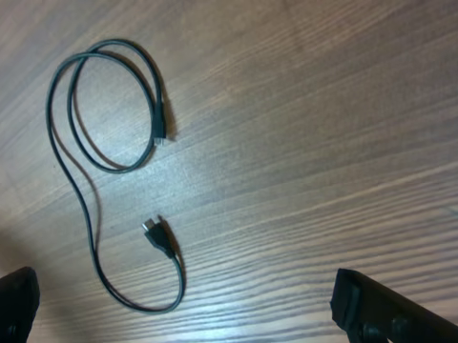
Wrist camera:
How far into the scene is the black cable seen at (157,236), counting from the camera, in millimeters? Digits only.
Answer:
356
